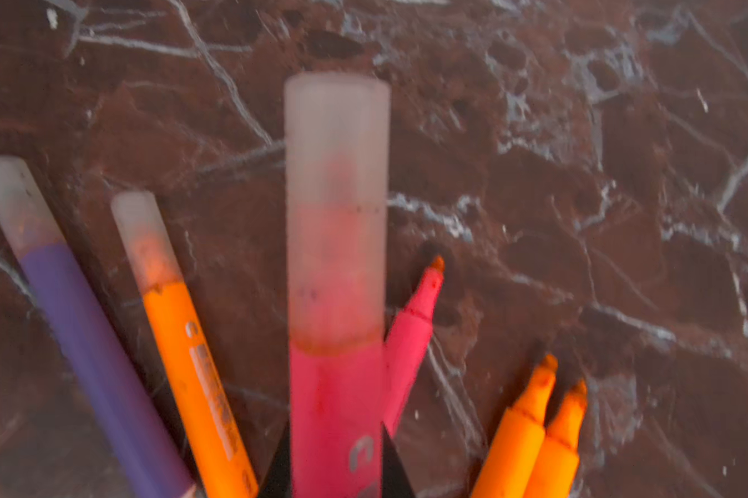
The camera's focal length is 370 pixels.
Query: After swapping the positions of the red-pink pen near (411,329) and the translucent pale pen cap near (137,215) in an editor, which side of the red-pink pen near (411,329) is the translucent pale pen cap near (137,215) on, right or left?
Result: Right.
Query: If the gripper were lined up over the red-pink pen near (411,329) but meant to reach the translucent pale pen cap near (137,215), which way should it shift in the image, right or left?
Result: Left.
